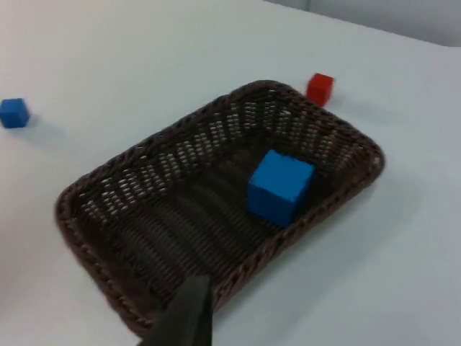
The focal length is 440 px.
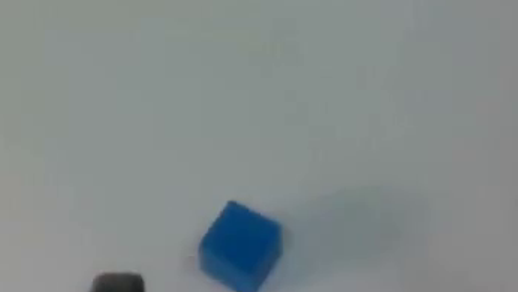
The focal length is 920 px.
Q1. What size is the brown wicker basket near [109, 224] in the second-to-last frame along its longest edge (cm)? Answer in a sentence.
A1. From one end to the other, the brown wicker basket near [109, 224] in the second-to-last frame is roughly 29.8 centimetres.

